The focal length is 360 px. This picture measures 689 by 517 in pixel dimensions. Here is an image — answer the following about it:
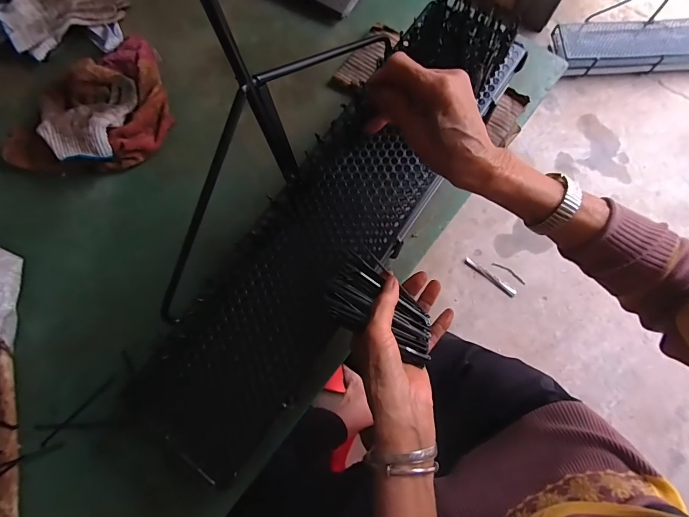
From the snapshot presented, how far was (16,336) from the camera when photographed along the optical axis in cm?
46.8

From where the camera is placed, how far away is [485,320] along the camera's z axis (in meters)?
1.08

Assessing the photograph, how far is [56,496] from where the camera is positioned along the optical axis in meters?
0.44

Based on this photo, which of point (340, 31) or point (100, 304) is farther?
point (340, 31)

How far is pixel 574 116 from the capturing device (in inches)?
47.43

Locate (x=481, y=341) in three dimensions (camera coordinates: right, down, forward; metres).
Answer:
(0.407, 0.245, 1.078)

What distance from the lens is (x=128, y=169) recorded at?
0.53 m

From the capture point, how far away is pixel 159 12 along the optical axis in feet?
1.91

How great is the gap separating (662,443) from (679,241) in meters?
1.02

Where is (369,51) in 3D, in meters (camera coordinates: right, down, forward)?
(0.039, -0.323, 0.554)

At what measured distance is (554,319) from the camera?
1047 millimetres

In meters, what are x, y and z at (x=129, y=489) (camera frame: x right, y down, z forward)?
(-0.252, 0.269, 0.434)

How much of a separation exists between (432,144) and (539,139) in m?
1.13

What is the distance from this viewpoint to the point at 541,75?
526mm

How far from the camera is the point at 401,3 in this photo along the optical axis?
0.59 metres

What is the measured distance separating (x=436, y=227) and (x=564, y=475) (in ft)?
0.98

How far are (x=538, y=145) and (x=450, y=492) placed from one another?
1.17 m

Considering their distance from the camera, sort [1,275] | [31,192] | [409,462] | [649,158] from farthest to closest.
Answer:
[649,158], [31,192], [1,275], [409,462]

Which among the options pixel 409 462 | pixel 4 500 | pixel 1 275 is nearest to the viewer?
pixel 409 462

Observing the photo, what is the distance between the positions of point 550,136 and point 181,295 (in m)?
1.27

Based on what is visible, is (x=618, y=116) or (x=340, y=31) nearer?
(x=340, y=31)

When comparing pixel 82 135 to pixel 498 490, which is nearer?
pixel 498 490

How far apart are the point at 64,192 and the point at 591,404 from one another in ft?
4.30
